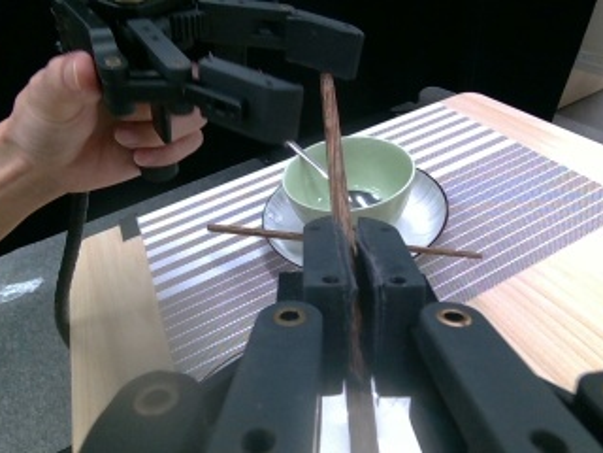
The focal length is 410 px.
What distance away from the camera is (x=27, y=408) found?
1040mm

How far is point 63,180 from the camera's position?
0.838 feet

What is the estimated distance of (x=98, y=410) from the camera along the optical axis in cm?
31.9

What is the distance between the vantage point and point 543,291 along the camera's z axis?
0.33 metres

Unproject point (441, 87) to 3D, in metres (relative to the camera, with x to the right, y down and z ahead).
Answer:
(0.606, -0.598, 1.746)

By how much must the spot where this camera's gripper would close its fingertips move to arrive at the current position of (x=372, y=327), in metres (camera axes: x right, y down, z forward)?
(0.003, 0.014, -0.032)

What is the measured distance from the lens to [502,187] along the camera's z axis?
438mm

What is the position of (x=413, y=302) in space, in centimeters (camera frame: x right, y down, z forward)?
(2.0, 1.4, 7.4)

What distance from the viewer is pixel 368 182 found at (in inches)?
16.67

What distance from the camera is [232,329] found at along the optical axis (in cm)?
35.3

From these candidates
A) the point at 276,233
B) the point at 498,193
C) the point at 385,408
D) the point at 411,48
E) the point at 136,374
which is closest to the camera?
the point at 385,408

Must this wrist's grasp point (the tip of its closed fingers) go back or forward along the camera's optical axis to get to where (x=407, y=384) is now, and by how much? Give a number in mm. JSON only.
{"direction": "back", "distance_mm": 37}

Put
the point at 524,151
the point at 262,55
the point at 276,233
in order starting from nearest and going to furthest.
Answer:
the point at 276,233 < the point at 524,151 < the point at 262,55

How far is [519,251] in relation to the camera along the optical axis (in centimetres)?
36.6

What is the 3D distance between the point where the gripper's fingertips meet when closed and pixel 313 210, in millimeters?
232

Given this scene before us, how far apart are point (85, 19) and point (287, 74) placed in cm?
131.4

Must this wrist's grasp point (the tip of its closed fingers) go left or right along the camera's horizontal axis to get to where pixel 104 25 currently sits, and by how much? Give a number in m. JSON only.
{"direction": "left", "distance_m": 0.095}

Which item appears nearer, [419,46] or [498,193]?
[498,193]

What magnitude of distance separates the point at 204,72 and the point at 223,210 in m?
0.33

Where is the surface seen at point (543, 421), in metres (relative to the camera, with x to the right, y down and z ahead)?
(0.027, 0.022, 0.046)

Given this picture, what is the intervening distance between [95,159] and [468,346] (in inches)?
9.85

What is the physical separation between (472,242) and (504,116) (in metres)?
0.26

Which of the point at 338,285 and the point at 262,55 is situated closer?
the point at 338,285

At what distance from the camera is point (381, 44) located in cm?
153.8

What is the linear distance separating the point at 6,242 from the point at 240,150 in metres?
0.82

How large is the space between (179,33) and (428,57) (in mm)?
1691

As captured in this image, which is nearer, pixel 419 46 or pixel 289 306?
pixel 289 306
